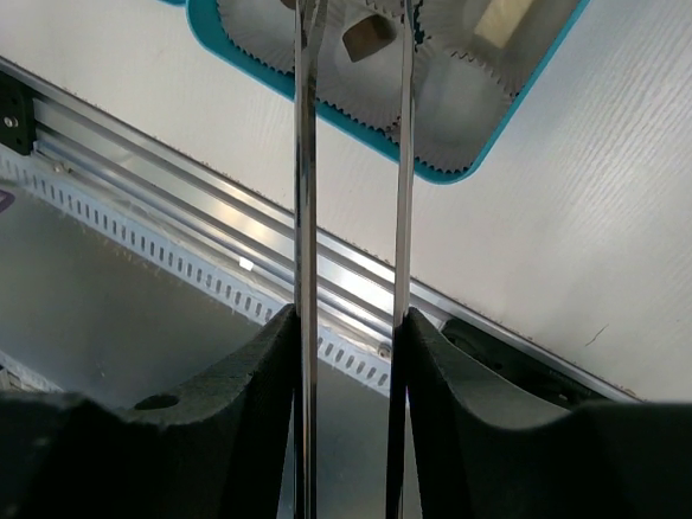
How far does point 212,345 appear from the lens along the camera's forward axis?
494 mm

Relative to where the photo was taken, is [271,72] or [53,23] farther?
[53,23]

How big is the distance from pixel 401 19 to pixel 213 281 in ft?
0.952

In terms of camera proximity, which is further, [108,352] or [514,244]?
[108,352]

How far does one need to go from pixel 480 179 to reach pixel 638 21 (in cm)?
11.5

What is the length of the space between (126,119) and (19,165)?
166 millimetres

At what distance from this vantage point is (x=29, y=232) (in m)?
0.522

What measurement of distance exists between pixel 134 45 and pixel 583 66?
0.310 meters

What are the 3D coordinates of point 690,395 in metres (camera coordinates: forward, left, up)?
(0.313, -0.240, -0.094)

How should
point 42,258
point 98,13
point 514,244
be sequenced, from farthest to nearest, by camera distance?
point 42,258, point 98,13, point 514,244

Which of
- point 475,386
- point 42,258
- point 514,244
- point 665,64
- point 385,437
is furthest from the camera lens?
point 42,258

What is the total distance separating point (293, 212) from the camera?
1.212 ft

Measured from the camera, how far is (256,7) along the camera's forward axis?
11.39 inches

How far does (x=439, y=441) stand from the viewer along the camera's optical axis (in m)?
0.075

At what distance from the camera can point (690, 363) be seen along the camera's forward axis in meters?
0.302

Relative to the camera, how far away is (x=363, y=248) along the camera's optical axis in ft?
1.180

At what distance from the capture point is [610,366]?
0.327 meters

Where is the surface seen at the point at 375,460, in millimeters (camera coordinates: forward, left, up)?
(488, -31, -211)

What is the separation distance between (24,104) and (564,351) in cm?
49.6

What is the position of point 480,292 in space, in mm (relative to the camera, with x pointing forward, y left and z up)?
(338, -99, -24)

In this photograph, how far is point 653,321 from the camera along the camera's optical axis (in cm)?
29.8

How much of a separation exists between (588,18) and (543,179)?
0.294ft

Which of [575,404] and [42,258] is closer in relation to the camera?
[575,404]
